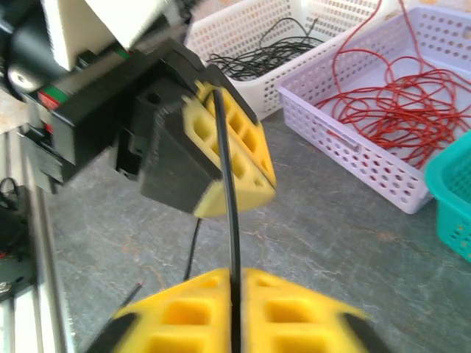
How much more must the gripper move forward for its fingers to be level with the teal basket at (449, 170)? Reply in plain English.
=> Along the tool axis, the teal basket at (449, 170) sits beyond the tool tip by 6.8 inches.
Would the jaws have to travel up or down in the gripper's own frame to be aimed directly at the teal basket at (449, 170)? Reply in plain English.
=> To aim directly at the teal basket at (449, 170), the end effector must shift, in its own frame, down.
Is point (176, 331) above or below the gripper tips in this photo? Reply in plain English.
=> Point (176, 331) appears below the gripper tips in the photo.
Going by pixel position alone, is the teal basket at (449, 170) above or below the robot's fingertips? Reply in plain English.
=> In the photo, the teal basket at (449, 170) is above the robot's fingertips.
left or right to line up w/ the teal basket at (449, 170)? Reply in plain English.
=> Relative to the end effector, the teal basket at (449, 170) falls on the right.
